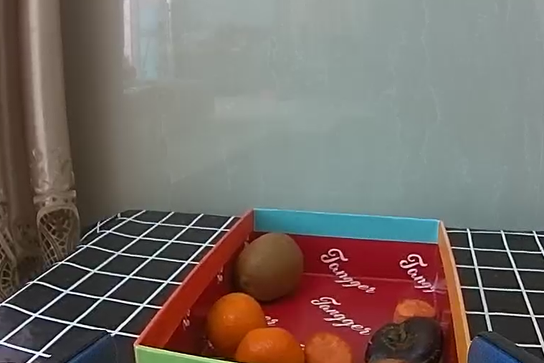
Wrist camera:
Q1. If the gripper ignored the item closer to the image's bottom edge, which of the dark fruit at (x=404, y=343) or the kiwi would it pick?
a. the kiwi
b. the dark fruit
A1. a.

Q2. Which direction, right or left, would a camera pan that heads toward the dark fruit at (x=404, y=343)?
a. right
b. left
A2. a.

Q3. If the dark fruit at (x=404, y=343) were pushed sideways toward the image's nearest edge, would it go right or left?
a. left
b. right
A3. b.

